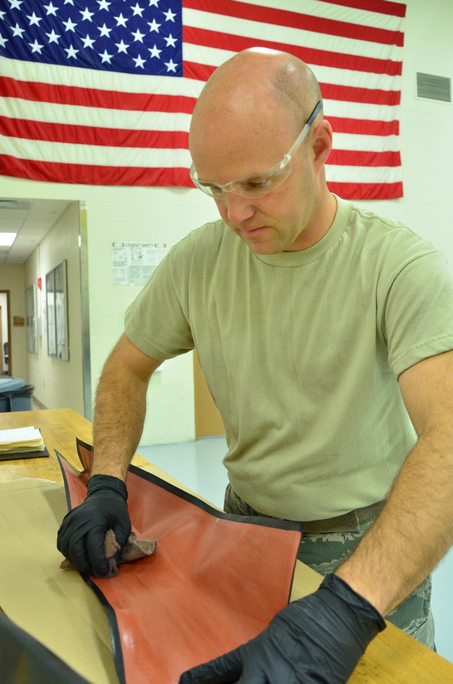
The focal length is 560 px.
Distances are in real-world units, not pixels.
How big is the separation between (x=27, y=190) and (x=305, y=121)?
402cm

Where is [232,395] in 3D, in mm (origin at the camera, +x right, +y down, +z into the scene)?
(13, 111, 1180)

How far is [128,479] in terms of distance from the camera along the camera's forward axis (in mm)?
1186

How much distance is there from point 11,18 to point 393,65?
144 inches

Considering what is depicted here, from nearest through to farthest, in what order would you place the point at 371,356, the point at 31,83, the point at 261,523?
the point at 261,523 → the point at 371,356 → the point at 31,83

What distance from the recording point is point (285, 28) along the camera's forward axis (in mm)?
5172

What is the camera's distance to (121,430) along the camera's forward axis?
4.05 ft

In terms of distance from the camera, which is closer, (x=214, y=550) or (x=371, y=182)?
(x=214, y=550)

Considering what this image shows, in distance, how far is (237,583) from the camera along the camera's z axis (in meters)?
0.80

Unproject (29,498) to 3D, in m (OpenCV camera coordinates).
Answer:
(-0.44, 0.35, 1.27)

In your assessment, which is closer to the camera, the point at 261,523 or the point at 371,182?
the point at 261,523

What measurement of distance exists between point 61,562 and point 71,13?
15.5 feet

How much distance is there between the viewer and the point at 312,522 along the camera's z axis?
1.08 metres

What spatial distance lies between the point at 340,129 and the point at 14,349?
8791 mm

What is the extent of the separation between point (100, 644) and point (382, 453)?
1.99 feet

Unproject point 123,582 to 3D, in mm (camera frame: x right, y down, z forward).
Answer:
(-158, 369, 870)

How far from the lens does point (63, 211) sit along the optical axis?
5672mm

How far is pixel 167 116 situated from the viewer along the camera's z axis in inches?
187

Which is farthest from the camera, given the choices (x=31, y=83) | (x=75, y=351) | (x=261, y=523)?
(x=75, y=351)

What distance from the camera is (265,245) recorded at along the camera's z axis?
3.36 feet

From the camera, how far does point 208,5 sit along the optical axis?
15.9ft

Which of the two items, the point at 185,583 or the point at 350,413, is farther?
the point at 350,413

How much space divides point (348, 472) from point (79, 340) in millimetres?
4391
